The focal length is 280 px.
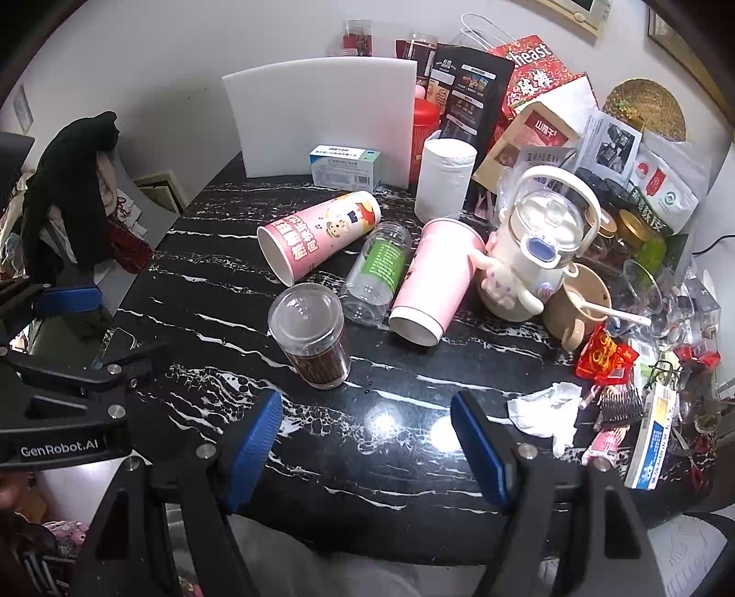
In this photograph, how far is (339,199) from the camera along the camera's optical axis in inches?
14.46

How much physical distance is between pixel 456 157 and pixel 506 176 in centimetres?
7.2

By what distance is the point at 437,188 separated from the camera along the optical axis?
37.1 cm

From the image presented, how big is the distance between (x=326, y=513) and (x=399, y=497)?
7.7 cm

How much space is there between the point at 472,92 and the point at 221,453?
52.1 centimetres

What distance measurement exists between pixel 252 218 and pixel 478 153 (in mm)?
404

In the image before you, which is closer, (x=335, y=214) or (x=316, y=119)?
(x=335, y=214)

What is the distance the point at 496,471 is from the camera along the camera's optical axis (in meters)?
0.071

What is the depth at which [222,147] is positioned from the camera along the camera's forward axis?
2.313ft

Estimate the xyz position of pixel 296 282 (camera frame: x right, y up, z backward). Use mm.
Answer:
(-95, 48, -380)

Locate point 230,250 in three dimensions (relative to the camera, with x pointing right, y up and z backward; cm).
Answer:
(-22.3, 11.0, -42.1)

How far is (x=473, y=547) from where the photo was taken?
209mm

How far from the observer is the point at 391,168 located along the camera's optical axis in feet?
1.494

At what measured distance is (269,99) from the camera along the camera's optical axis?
1.213ft

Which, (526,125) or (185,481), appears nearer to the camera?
(185,481)

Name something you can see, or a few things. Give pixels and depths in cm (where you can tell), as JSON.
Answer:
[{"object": "pink printed paper cup", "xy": [317, 239], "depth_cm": 33.6}, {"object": "green label", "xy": [379, 273], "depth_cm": 31.4}, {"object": "brown patterned band", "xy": [320, 365]}, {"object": "plain pink paper cup", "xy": [434, 285], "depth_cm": 29.2}]

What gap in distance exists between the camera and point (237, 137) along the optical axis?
669 mm

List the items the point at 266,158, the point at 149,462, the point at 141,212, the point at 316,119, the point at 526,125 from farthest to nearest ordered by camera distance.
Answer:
the point at 141,212 > the point at 266,158 > the point at 316,119 > the point at 526,125 > the point at 149,462
